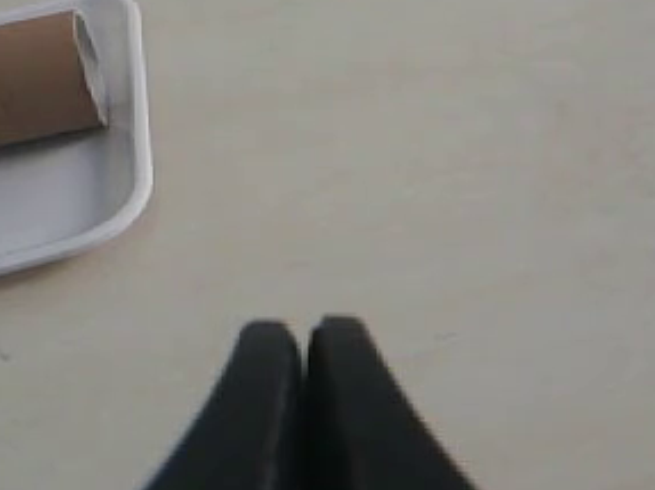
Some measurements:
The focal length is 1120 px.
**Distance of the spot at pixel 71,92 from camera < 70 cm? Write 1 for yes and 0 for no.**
1

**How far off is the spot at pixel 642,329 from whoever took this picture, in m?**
~0.36 m.

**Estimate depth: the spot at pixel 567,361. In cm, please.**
~35 cm.

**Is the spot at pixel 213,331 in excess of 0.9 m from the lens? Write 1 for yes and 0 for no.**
0

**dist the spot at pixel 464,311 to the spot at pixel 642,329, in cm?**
~6 cm.

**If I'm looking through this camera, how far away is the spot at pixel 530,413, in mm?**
~341 mm.

